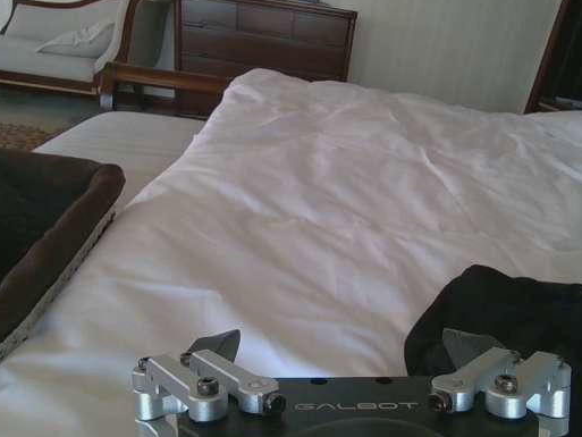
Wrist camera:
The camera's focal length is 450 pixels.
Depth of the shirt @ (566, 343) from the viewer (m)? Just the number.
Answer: 0.36
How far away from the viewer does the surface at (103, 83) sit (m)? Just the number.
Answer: 1.58
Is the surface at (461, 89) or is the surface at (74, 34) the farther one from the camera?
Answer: surface at (461, 89)
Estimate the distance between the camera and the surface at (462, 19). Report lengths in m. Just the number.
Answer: 3.25
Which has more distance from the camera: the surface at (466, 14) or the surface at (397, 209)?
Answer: surface at (466, 14)
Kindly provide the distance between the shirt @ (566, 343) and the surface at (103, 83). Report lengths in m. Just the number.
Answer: 1.61
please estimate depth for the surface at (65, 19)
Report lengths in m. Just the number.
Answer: 3.11
